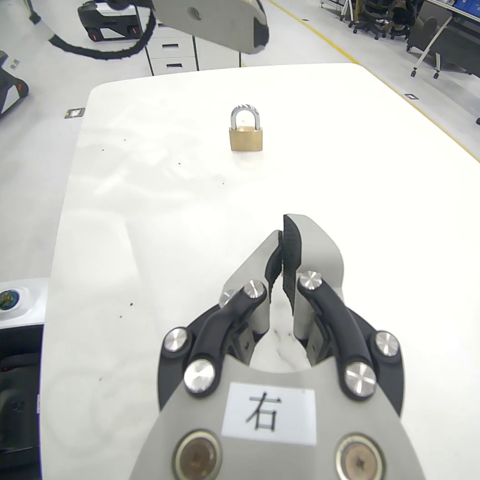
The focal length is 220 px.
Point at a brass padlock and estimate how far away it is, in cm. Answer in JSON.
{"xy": [245, 139], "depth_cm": 30.0}
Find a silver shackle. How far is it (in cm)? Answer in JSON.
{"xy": [237, 109], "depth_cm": 27.4}
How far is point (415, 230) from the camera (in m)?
0.247
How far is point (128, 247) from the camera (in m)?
0.217
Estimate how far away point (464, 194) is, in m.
0.287
